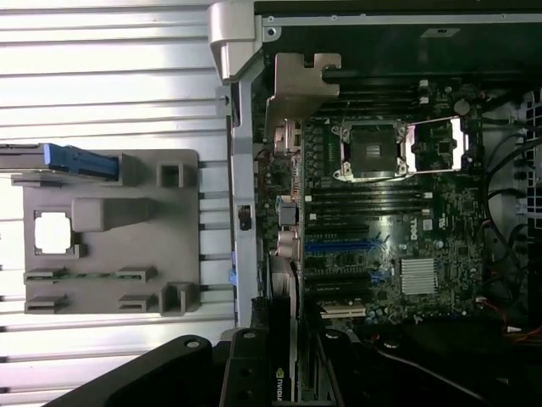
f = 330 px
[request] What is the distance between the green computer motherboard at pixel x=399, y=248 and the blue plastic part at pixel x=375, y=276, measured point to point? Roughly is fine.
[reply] 5 centimetres
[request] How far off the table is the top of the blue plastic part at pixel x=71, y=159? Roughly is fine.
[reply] 16 centimetres
